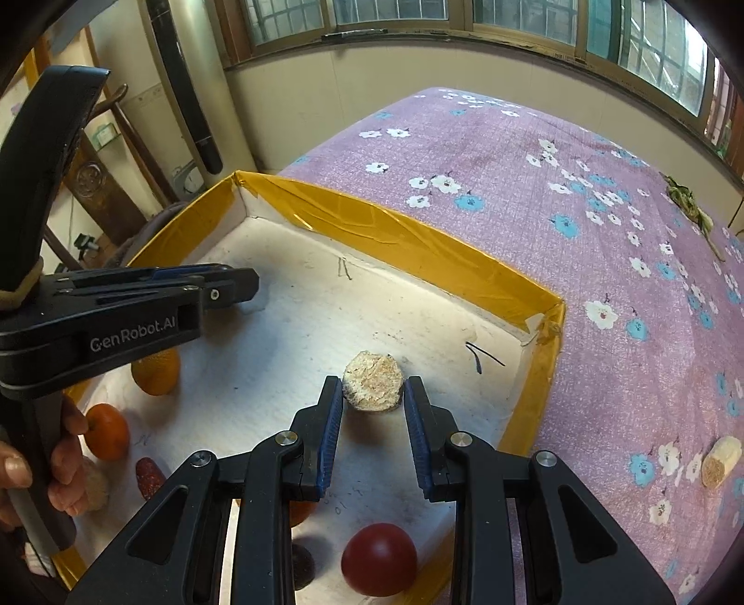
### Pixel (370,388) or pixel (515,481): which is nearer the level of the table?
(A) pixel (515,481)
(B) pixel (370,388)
B

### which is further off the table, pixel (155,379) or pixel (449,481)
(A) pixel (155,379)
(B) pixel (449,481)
B

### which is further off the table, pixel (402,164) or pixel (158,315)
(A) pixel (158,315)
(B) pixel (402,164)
A

